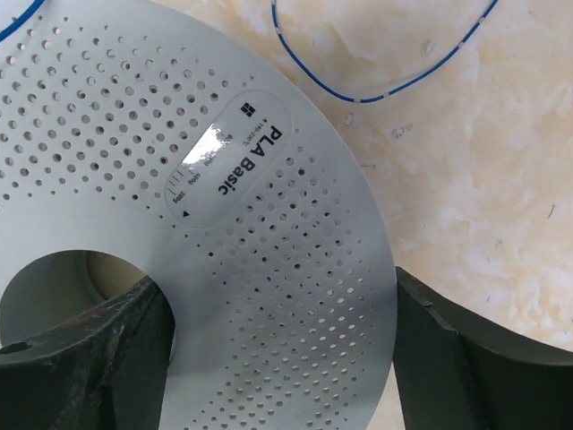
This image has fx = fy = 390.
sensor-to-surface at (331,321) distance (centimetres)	13
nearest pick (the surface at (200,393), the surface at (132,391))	surface at (132,391)
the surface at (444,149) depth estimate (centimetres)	18
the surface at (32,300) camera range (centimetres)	14
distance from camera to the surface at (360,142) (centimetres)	18
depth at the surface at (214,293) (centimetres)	12
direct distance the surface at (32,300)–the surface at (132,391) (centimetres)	8
